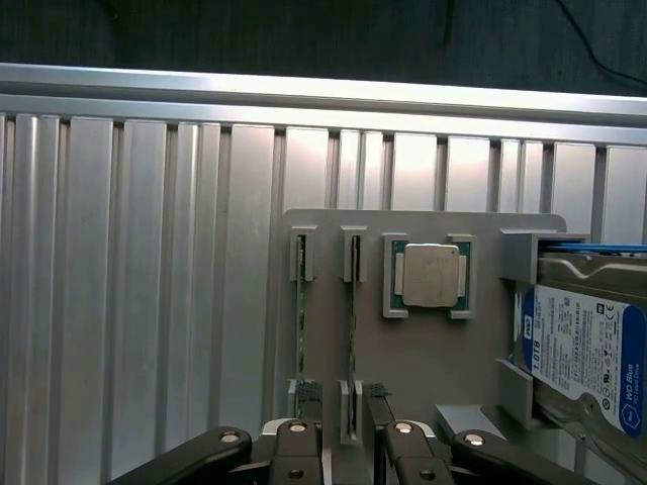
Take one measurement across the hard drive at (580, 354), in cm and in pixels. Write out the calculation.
Actual size ≈ 9.9 cm
Endpoints: (580, 254), (580, 439)
Size in pixels = 439 - 254 = 185 px
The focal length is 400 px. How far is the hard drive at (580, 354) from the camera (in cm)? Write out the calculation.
Distance = focal length * actual size / size in pixels = 400 * 9.9 / 185 = 21.4 cm
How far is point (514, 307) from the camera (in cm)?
28.8
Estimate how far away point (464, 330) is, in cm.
28.8
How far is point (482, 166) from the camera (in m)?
0.294
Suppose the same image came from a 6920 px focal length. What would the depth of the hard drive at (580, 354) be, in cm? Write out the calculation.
Distance = focal length * actual size / size in pixels = 6920 * 9.9 / 185 = 370.3 cm
